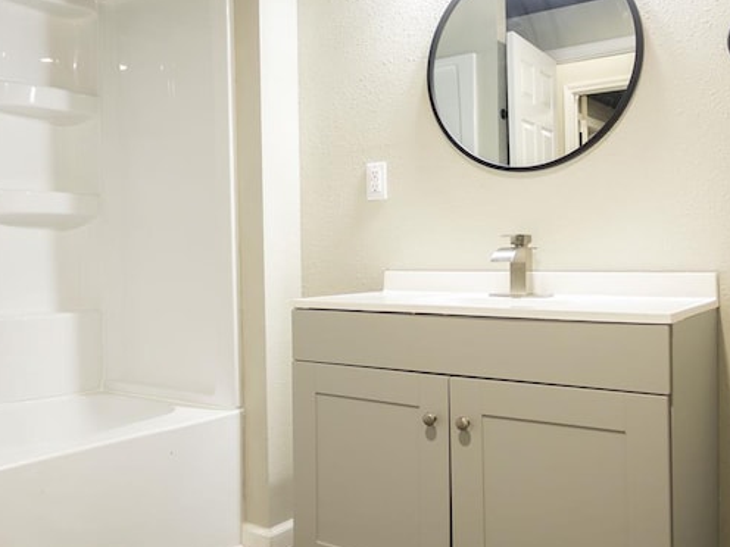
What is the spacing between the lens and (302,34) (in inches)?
96.5

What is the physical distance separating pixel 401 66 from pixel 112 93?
46.7 inches

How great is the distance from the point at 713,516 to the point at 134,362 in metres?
1.93

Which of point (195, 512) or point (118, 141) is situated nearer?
point (195, 512)

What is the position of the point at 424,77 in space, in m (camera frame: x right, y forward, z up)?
(0.18, 2.20, 0.60)

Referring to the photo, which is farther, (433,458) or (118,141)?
(118,141)

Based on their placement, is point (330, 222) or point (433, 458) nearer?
point (433, 458)

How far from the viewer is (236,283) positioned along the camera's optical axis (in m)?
2.36

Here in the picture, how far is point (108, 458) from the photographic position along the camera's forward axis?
1.95m

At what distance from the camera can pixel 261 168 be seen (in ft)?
7.60

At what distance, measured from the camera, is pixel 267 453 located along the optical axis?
230 centimetres

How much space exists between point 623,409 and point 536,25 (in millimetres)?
1102

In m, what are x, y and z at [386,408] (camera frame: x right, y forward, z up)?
(0.05, 1.74, -0.32)

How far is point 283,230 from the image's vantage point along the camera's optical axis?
2394 mm

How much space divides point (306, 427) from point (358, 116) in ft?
3.35

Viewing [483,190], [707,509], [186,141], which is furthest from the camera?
[186,141]

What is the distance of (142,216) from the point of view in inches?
104

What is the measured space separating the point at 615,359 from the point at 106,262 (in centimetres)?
201

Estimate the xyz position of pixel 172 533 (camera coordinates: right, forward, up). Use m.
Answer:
(-0.56, 2.11, -0.76)

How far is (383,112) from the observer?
2287 millimetres

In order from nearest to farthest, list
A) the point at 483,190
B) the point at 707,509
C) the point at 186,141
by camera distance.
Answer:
the point at 707,509
the point at 483,190
the point at 186,141

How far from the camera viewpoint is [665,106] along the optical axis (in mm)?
1818

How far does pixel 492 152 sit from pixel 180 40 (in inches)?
47.0
